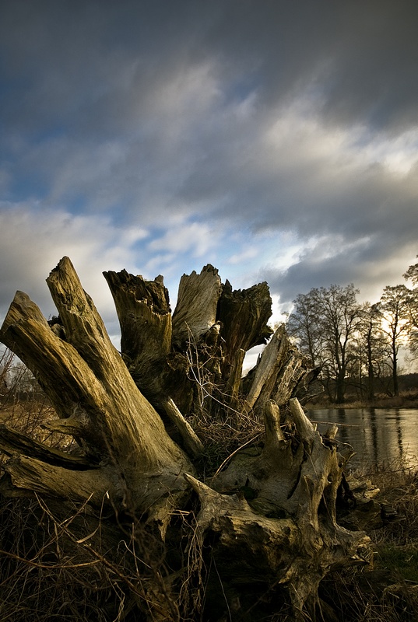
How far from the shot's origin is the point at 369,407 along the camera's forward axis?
33.1m

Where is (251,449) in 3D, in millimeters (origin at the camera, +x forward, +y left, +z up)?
(4270, -440, -1428)

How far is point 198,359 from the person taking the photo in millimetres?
5016

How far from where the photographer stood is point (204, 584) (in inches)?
135

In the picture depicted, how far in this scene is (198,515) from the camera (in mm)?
3201

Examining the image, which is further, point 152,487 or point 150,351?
point 150,351

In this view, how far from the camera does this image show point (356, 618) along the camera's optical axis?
3.75 m

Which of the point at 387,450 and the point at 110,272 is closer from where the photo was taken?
the point at 110,272

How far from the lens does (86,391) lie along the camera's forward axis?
3.75 meters

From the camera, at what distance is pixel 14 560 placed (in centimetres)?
398

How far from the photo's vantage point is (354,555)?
3.43 m

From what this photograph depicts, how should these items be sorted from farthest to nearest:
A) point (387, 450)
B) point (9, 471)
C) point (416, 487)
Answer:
1. point (387, 450)
2. point (416, 487)
3. point (9, 471)

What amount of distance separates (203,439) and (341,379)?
106ft

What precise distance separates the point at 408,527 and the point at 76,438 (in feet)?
17.6

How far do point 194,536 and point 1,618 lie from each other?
5.61 ft

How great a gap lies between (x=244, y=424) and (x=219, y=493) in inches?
44.4

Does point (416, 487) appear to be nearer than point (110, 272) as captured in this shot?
No

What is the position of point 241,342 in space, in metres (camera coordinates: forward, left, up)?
(5.73, -0.45, -0.43)

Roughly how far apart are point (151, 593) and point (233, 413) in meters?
2.15

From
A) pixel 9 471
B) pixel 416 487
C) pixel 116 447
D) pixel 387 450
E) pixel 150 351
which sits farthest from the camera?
pixel 387 450

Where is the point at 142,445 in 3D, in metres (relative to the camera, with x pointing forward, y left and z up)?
(3.88, 0.63, -1.26)

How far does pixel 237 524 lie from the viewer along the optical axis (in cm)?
312

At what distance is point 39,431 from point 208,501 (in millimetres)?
3617
